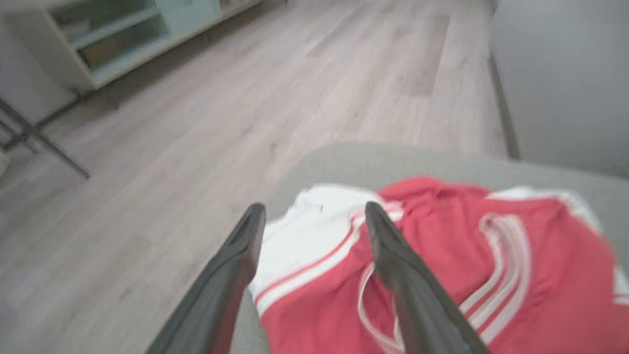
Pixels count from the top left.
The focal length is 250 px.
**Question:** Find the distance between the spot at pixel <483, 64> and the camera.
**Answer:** 1.209 m, roughly.

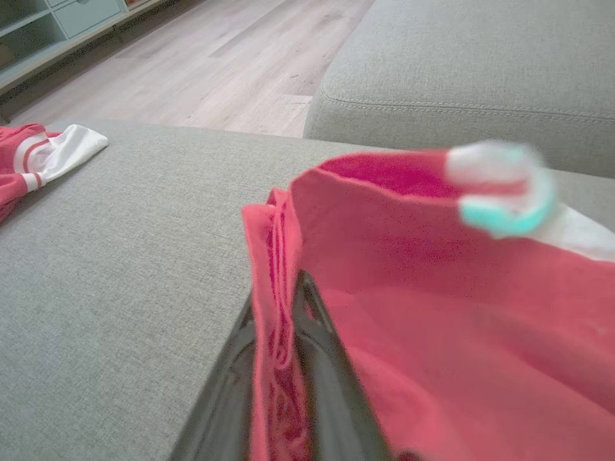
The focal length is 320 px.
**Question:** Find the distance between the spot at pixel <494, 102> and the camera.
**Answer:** 0.385 m, roughly.

